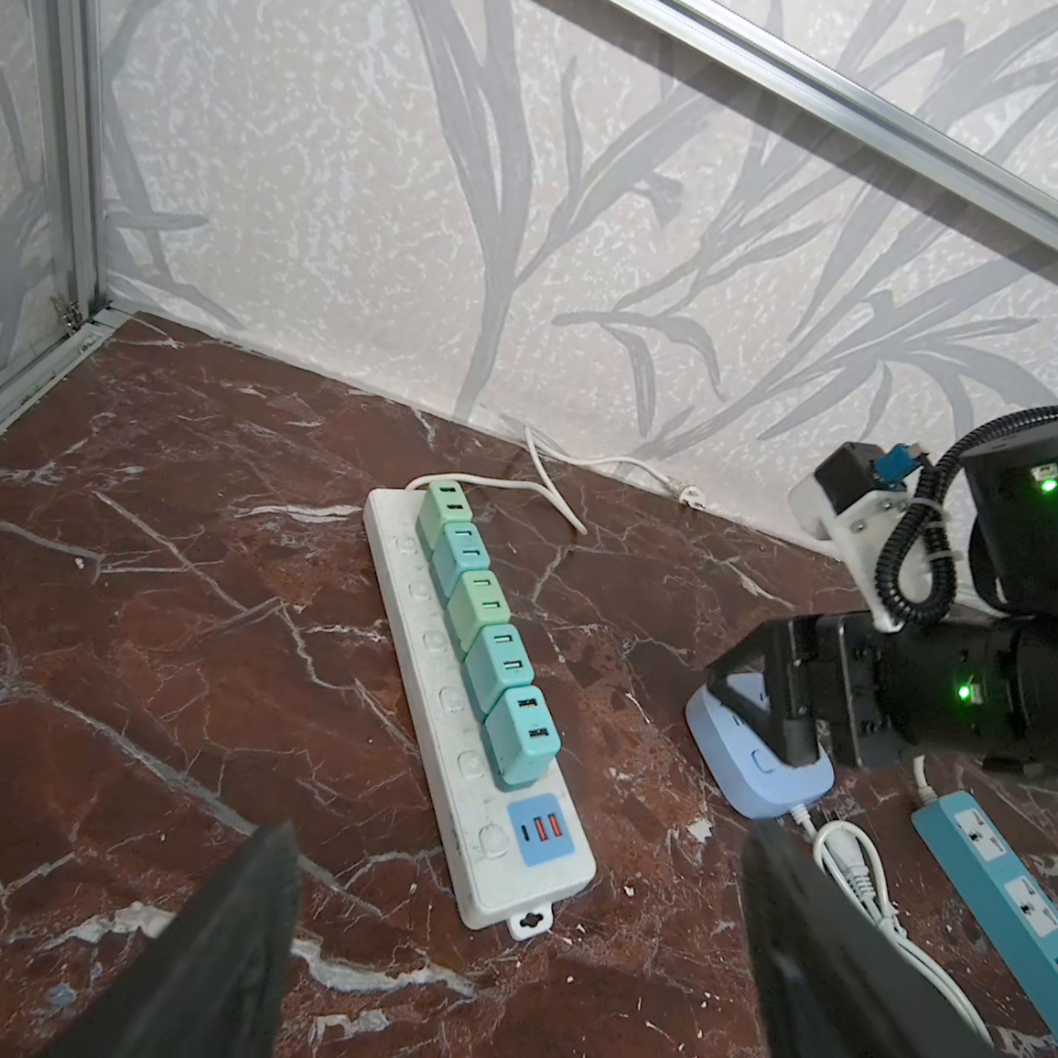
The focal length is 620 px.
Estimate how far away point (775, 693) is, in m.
0.308
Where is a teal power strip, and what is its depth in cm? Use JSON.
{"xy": [1022, 901], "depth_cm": 46.6}
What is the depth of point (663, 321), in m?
0.648
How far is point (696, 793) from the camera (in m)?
0.458
